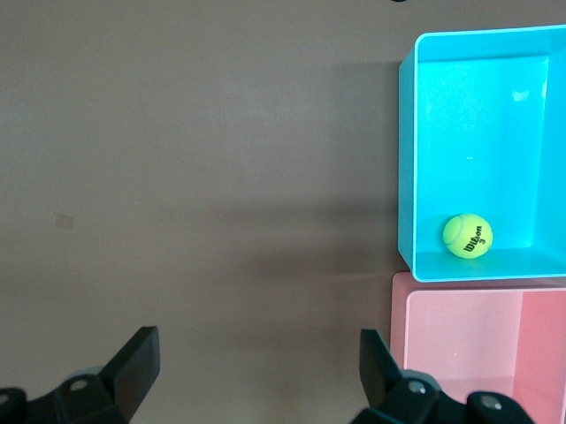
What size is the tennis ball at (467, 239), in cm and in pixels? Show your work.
Real span ~ 6.8 cm
Opposite edges: (467, 214), (467, 259)
Span in pixels = 259 - 214 = 45 px
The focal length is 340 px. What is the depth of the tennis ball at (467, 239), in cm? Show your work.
Depth = focal length * real span / span in pixels = 340 * 6.8 / 45 = 51.4 cm
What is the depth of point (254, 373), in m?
0.610
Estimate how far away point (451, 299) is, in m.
0.573
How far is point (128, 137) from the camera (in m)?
0.542
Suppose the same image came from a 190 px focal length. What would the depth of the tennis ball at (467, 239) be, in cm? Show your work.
Depth = focal length * real span / span in pixels = 190 * 6.8 / 45 = 28.7 cm
